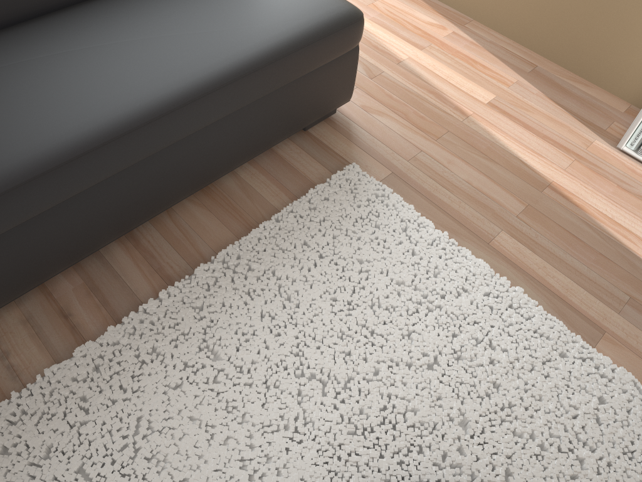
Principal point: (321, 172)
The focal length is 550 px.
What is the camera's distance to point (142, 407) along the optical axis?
1.34m

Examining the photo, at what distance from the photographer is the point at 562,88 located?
95.1 inches

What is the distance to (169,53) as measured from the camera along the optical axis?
5.16 feet

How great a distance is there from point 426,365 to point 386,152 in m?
0.83

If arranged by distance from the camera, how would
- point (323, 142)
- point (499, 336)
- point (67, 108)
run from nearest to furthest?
point (67, 108), point (499, 336), point (323, 142)

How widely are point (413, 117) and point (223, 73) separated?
919 millimetres

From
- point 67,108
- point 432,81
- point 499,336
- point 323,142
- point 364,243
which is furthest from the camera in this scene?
point 432,81

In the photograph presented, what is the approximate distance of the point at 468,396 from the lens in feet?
4.66

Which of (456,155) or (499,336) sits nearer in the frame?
(499,336)

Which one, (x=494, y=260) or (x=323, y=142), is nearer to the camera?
(x=494, y=260)

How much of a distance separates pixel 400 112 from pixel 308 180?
21.2 inches

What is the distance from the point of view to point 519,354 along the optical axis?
1507 millimetres

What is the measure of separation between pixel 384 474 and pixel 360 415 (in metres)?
0.14

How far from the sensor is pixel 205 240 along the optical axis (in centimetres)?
172

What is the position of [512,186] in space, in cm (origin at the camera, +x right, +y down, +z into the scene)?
(69, 5, 199)

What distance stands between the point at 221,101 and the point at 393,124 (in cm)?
83

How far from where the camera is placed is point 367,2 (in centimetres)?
277

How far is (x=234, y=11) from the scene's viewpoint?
68.7 inches

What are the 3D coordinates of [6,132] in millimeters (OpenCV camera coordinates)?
(-749, -97, 1314)

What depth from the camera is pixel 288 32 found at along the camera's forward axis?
170 centimetres

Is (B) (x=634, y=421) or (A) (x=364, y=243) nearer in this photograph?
(B) (x=634, y=421)

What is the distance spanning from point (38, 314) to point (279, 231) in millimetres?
710

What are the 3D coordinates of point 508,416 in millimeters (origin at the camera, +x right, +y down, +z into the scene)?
(480, 622, 1411)
